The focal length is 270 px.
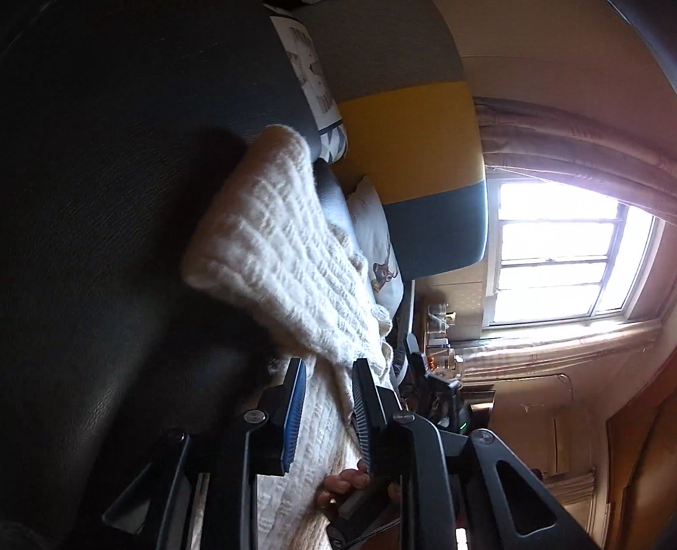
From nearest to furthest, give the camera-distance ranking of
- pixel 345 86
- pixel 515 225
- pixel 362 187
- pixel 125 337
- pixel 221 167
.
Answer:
pixel 125 337, pixel 221 167, pixel 345 86, pixel 362 187, pixel 515 225

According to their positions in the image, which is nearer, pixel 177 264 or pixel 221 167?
pixel 177 264

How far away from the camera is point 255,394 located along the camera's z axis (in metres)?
0.148

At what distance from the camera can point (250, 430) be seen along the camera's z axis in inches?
2.69

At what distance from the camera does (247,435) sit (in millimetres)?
66

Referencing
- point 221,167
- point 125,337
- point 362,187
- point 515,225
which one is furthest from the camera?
point 515,225

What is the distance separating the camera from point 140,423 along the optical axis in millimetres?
76

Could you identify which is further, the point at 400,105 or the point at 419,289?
the point at 419,289

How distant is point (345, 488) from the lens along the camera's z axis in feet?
0.574

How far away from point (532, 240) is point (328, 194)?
1.504 meters

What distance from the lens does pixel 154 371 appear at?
0.090m

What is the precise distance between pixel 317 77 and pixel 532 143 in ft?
2.720

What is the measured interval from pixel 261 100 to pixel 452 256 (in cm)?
101.6

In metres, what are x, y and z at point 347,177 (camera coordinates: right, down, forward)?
(0.031, -0.313, 0.821)

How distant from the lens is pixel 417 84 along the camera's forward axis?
2.007 ft

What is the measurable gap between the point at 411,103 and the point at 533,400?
311.2 cm

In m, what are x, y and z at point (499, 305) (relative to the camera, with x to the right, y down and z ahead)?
(1.120, 0.188, 1.608)

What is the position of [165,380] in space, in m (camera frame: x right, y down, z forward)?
(-0.077, 0.046, 0.094)

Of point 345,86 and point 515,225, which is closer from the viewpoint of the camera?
point 345,86

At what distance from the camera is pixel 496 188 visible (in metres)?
1.095

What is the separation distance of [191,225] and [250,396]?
0.105 meters

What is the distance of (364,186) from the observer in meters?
0.799

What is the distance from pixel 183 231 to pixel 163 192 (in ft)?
0.073
